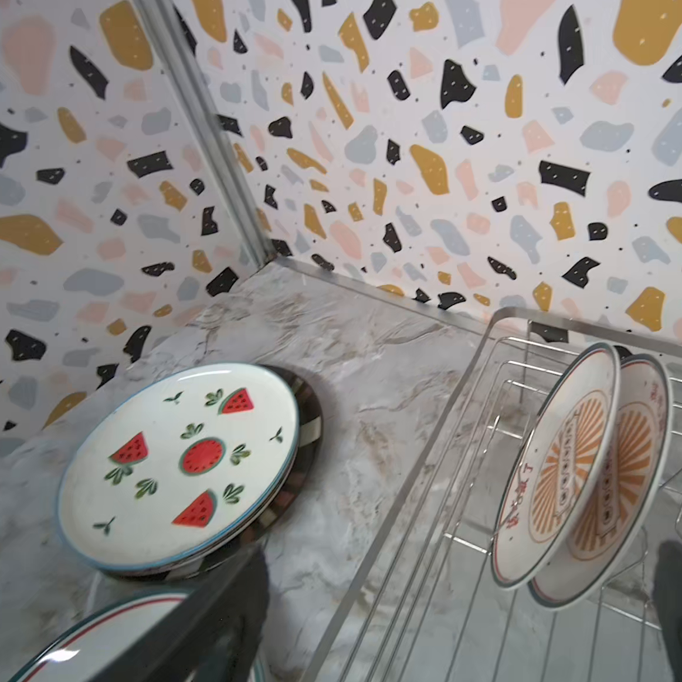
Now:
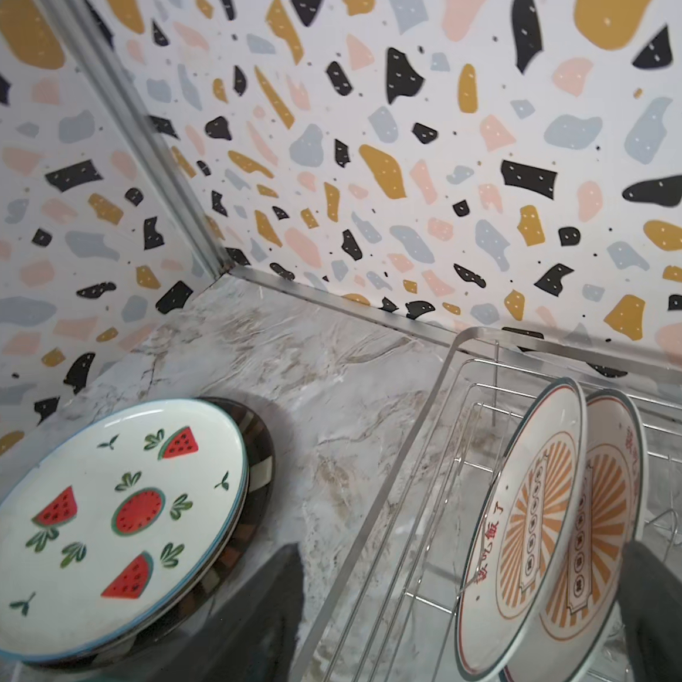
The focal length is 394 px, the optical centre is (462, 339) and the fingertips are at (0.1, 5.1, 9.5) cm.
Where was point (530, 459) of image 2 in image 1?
[560, 422]
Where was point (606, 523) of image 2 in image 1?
[630, 473]
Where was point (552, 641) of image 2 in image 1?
[578, 561]
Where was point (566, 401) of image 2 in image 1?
[600, 363]
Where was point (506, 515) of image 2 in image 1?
[537, 471]
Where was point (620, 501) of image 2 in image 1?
[645, 456]
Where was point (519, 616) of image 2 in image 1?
[552, 536]
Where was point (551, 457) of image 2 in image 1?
[582, 413]
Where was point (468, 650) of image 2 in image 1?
[502, 564]
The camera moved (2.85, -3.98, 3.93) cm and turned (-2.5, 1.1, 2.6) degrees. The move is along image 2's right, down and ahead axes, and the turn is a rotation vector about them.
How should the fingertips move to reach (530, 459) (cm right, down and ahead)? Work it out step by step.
Match in image 1: (560, 422)
Lens distortion: small
With the camera's turn undone = (560, 422) rotated by (2.5, -1.1, -2.6) degrees = (554, 400)
Parallax in y = 400 - 459 = -59 px
Pixels from centre = 400 - 339 = 61 px
Depth = (focal length × move down - pixels from centre × move ahead) / parallax = (394 × (-3.98) - 61 × 3.93) / (-59) = (-1568.12 - 239.73) / (-59) = -1807.85 / (-59) = 30.6 cm
Right of the camera ≈ 5.3 cm
Down from the camera ≈ 8.7 cm
Offset = (right, down, depth) - fingertips = (5.3, 8.7, 30.6) - (0.1, 5.1, 9.5) = (5.2, 3.6, 21.1) cm
Between the fingers? no
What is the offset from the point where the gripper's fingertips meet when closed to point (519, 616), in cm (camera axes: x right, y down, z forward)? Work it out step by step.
Match in image 1: (552, 536)
Lens distortion: small
With the camera's turn undone = (552, 536) rotated by (2.5, -1.1, -2.6) degrees = (551, 510)
Parallax in y = 510 - 616 = -106 px
Pixels from centre = 510 - 339 = 171 px
Depth = (focal length × move down - pixels from centre × move ahead) / parallax = (394 × (-3.98) - 171 × 3.93) / (-106) = (-1568.12 - 672.03) / (-106) = -2240.15 / (-106) = 21.1 cm
Right of the camera ≈ 3.1 cm
Down from the camera ≈ 13.8 cm
Offset = (right, down, depth) - fingertips = (3.1, 13.8, 21.1) - (0.1, 5.1, 9.5) = (3.0, 8.7, 11.6) cm
Between the fingers? no
